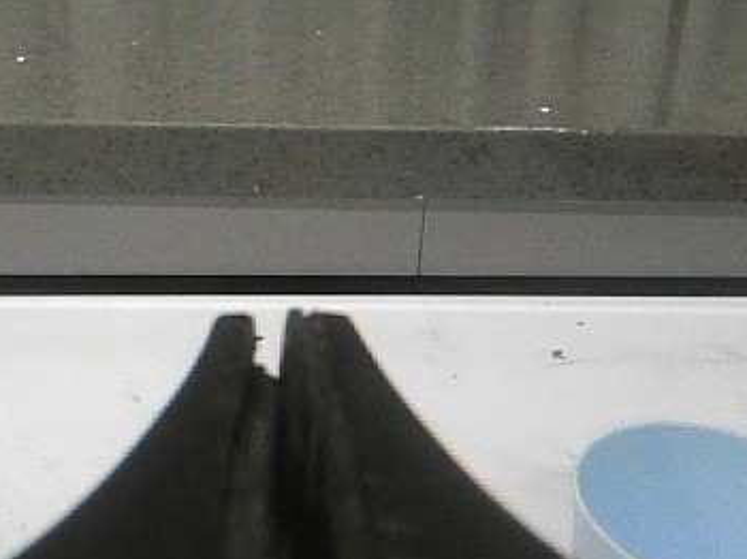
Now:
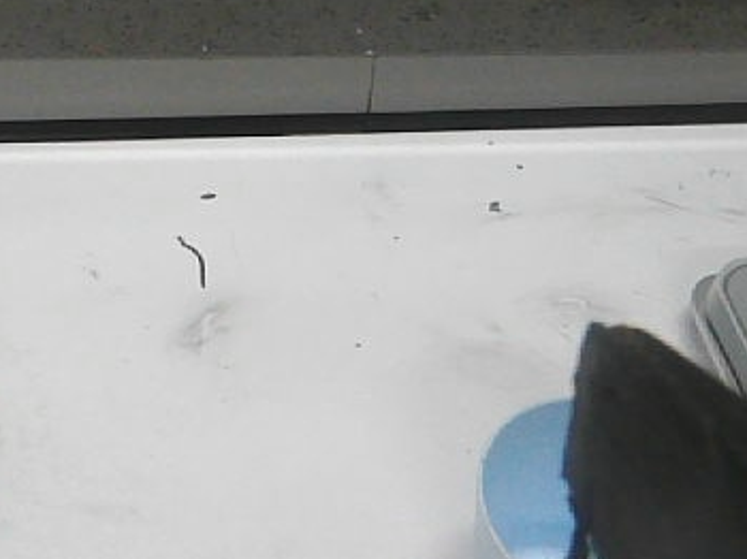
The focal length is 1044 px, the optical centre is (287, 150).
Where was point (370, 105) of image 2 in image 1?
[419, 267]
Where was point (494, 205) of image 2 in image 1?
[557, 353]
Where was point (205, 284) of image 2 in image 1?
hidden
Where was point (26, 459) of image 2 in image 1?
hidden
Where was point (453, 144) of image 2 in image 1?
[508, 304]
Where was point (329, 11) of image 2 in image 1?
[380, 151]
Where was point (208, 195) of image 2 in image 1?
hidden
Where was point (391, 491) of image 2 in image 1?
out of view
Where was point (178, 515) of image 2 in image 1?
out of view
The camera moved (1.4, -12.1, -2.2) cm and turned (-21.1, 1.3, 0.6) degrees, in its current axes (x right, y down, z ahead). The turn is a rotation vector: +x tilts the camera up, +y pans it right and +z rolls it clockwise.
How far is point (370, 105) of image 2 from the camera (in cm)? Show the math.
Same point in image 1: (419, 267)
Lens distortion: small
Without the rotation = (419, 267) rotated by (21.1, -1.3, -0.6) degrees = (397, -125)
Parallax in y = -125 - 105 = -230 px
Pixels from centre = -125 - 150 = -275 px
Depth = (focal length * move down - pixels from centre * move ahead) / parallax = (1044 * (-12.1) - (-275) * (-2.2)) / (-230) = (-12632.4 - 605) / (-230) = -13237.4 / (-230) = 57.6 cm
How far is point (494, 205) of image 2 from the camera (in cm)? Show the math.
Same point in image 1: (557, 353)
Lens distortion: small
Without the rotation = (557, 353) rotated by (21.1, -1.3, -0.6) degrees = (531, -39)
Parallax in y = -39 - 205 = -244 px
Pixels from centre = -39 - 150 = -189 px
Depth = (focal length * move down - pixels from centre * move ahead) / parallax = (1044 * (-12.1) - (-189) * (-2.2)) / (-244) = (-12632.4 - 415.8) / (-244) = -13048.2 / (-244) = 53.5 cm
